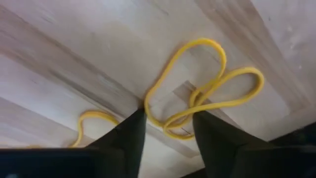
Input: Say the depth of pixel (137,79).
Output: About 0.079 m.
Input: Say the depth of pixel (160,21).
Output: About 0.063 m.
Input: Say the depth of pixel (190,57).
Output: About 0.073 m.
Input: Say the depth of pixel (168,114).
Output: About 0.097 m.
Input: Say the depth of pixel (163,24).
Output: About 0.063 m.
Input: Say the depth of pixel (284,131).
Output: About 0.114 m.
